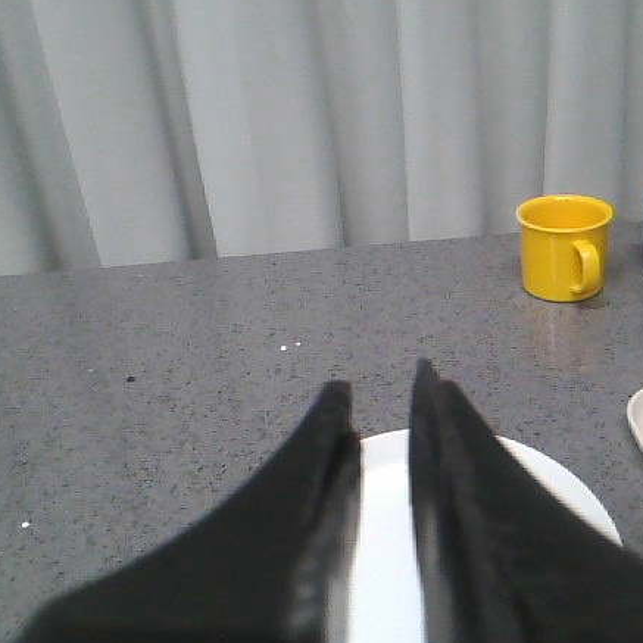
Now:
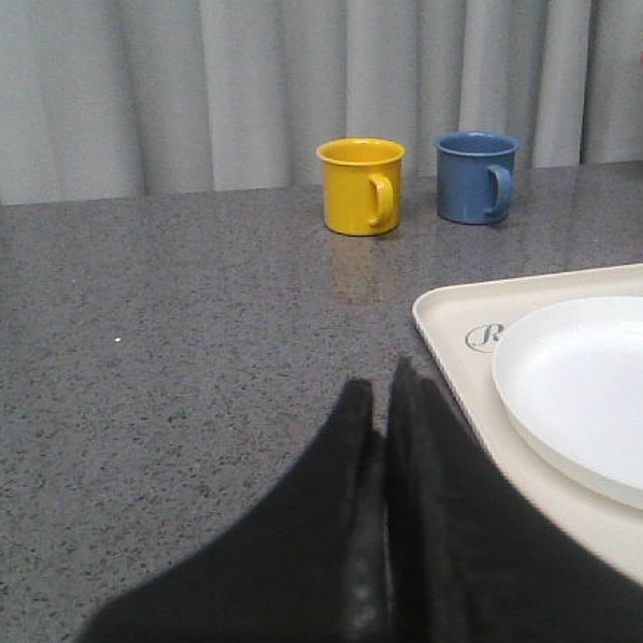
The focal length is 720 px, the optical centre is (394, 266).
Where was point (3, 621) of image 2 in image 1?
out of view
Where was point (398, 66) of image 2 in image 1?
[603, 109]
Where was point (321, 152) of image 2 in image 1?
[520, 213]
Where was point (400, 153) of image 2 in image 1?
[608, 216]
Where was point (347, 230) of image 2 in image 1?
[547, 295]
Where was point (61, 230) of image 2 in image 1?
[270, 286]
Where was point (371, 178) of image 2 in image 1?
[575, 245]
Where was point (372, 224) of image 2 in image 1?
[575, 291]
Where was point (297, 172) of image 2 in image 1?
[492, 217]
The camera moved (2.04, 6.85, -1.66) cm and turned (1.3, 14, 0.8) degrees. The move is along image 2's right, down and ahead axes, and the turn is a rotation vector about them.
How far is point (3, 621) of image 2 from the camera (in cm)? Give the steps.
Same point in image 1: out of view, so can't triangulate
Depth: about 27.7 cm
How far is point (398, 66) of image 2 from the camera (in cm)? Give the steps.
Same point in image 1: (603, 109)
Lens distortion: small
With the camera's turn undone = (603, 109) rotated by (-1.3, -14, -0.8) degrees = (419, 130)
Disparity in y = 130 - 66 = 64 px
Pixels from centre = 130 - 266 = -136 px
Depth = (focal length * move down - pixels from centre * move ahead) / disparity = (720 * 6.85 - (-136) * (-1.66)) / 64 = (4932 - 225.76) / 64 = 4706.24 / 64 = 73.5 cm
